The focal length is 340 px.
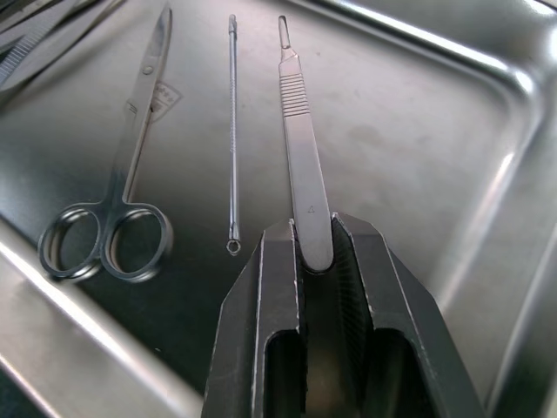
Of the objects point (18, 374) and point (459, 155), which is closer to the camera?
point (18, 374)

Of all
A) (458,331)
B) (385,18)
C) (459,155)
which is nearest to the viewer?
(458,331)

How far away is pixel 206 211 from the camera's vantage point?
0.395ft

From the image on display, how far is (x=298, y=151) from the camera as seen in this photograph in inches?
4.58

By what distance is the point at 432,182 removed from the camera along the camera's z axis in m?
0.12

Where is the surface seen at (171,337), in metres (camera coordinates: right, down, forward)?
(-0.032, 0.039, 0.101)

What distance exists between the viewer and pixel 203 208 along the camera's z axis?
0.396ft

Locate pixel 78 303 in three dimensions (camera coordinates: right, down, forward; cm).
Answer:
(-6.4, 3.1, 10.7)

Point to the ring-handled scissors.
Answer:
(123, 210)

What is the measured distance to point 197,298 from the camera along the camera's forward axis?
4.15 inches

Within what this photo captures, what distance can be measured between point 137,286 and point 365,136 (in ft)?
0.32

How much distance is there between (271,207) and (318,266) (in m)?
0.04

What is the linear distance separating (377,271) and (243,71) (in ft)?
0.38

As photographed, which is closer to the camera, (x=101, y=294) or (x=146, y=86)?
(x=101, y=294)

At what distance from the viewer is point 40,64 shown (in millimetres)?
165

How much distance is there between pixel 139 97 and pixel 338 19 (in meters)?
0.10

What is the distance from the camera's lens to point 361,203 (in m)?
0.12

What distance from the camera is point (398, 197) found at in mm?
120

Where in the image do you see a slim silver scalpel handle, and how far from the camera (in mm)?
(298,140), 120 mm
